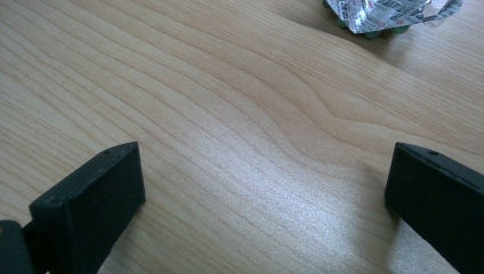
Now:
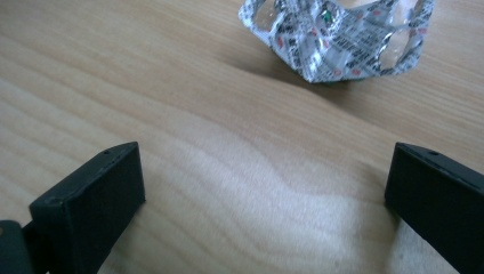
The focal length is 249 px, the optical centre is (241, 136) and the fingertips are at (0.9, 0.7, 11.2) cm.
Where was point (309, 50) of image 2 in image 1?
[356, 8]
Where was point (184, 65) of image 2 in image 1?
[242, 14]
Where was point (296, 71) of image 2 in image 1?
[343, 22]
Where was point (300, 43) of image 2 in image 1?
[349, 1]
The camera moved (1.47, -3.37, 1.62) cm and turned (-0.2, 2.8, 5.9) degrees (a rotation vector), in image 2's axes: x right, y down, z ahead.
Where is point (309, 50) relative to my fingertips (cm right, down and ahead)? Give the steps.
Match in image 1: (356, 8)
Lens distortion: small
Corrected for the turn = (356, 8) rotated by (0.2, -2.8, -5.9) degrees = (328, -1)
Parallax in y = -1 - 50 = -51 px
Pixels from centre = -1 - 136 = -137 px
Depth = (focal length · move down - pixels from centre · move ahead) / parallax = (249 · (-3.37) - (-137) · 1.62) / (-51) = (-839.13 - (-221.94)) / (-51) = -617.19 / (-51) = 12.1 cm
Right of the camera = (x - centre x) · depth / focal length = (309 - 241) · 12.1 / 249 = 3.3 cm
Down from the camera = (y - centre y) · depth / focal length = (50 - 136) · 12.1 / 249 = -4.2 cm
Offset = (right, down, depth) - fingertips = (3.3, -4.2, 12.1) - (0.9, 0.7, 11.2) = (2.4, -4.9, 0.9) cm
If I closed now, would that point be between the fingertips? no
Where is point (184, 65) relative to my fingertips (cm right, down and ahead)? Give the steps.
Match in image 1: (242, 14)
Lens distortion: small
Corrected for the turn = (242, 14) rotated by (0.2, -2.8, -5.9) degrees = (217, 14)
Parallax in y = 14 - 65 = -51 px
Pixels from centre = 14 - 136 = -122 px
Depth = (focal length · move down - pixels from centre · move ahead) / parallax = (249 · (-3.37) - (-122) · 1.62) / (-51) = (-839.13 - (-197.64)) / (-51) = -641.49 / (-51) = 12.6 cm
Right of the camera = (x - centre x) · depth / focal length = (184 - 241) · 12.6 / 249 = -2.9 cm
Down from the camera = (y - centre y) · depth / focal length = (65 - 136) · 12.6 / 249 = -3.6 cm
Offset = (right, down, depth) - fingertips = (-2.9, -3.6, 12.6) - (0.9, 0.7, 11.2) = (-3.8, -4.3, 1.4) cm
If I closed now, would that point be between the fingertips? no
